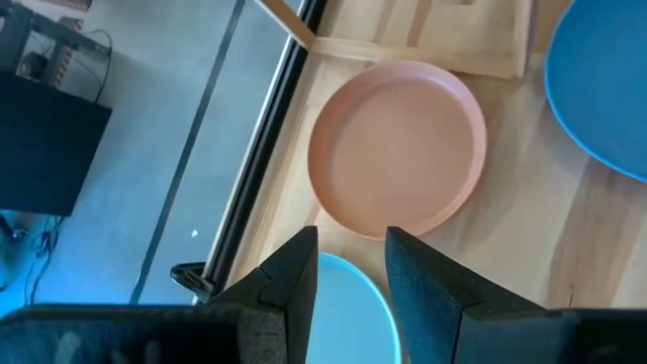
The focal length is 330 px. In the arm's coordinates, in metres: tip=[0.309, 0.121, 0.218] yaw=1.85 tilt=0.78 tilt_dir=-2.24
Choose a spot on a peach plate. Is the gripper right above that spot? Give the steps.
Peach plate: at (397, 146)
Where the gripper would land: (461, 258)
Offset right in the image ~ -0.051 m
Offset up in the image ~ 0.117 m
Image right, in the arm's axes = (cos(yaw), sin(yaw)) = (cos(1.85), sin(1.85)) = (-0.276, 0.961)
Image up, in the arm's axes = (-sin(yaw), cos(yaw)) = (-0.961, -0.276)
Move = offset right * image right + offset up * image up = -0.051 * (-0.276, 0.961) + 0.117 * (-0.961, -0.276) = (-0.098, -0.081) m
Goal = tip + move = (0.309, 0.121) + (-0.098, -0.081) = (0.211, 0.040) m
Distance to move = sqrt((-0.098)**2 + (-0.081)**2) = 0.127 m
Lined up (within 0.02 m)? 0.127 >= 0.02, so no
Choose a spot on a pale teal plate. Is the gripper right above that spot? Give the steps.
Pale teal plate: at (348, 303)
Where the gripper would land: (461, 258)
Offset right in the image ~ -0.115 m
Offset up in the image ~ -0.043 m
Image right, in the arm's axes = (cos(yaw), sin(yaw)) = (cos(1.85), sin(1.85)) = (-0.276, 0.961)
Image up, in the arm's axes = (-sin(yaw), cos(yaw)) = (-0.961, -0.276)
Move = offset right * image right + offset up * image up = -0.115 * (-0.276, 0.961) + (-0.043) * (-0.961, -0.276) = (0.073, -0.099) m
Goal = tip + move = (0.309, 0.121) + (0.073, -0.099) = (0.382, 0.022) m
Distance to move = sqrt(0.073**2 + (-0.099)**2) = 0.123 m
Lined up (within 0.02 m)? 0.123 >= 0.02, so no
